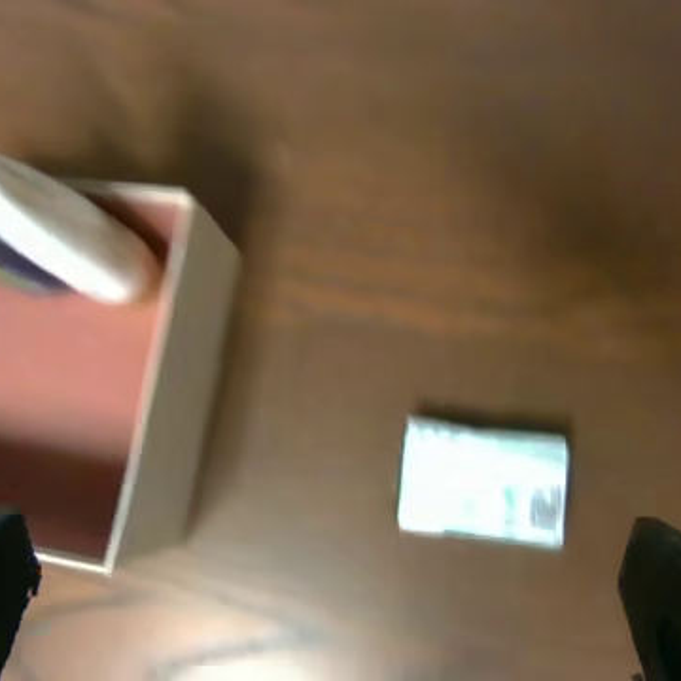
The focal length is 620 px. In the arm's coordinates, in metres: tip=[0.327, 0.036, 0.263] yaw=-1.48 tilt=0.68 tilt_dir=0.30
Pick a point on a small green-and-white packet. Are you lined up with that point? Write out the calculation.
Small green-and-white packet: pixel (483, 481)
Spot straight below the gripper: (396, 504)
Error right in the picture ≈ 0.047 m
Error up in the picture ≈ 0.014 m
Picture right, in the arm's axes = (cos(yaw), sin(yaw)) = (cos(-1.48), sin(-1.48)) = (0.091, -0.996)
Picture up, in the arm's axes = (-sin(yaw), cos(yaw)) = (0.996, 0.091)
Move = error right × picture right + error up × picture up = 0.047 × (0.091, -0.996) + 0.014 × (0.996, 0.091) = (0.018, -0.046) m
Goal = tip + move = (0.327, 0.036) + (0.018, -0.046) = (0.345, -0.010) m
Distance to move = √(0.018² + (-0.046)²) = 0.049 m
Lined up (within 0.02 m)? 0.049 ≥ 0.02, so no
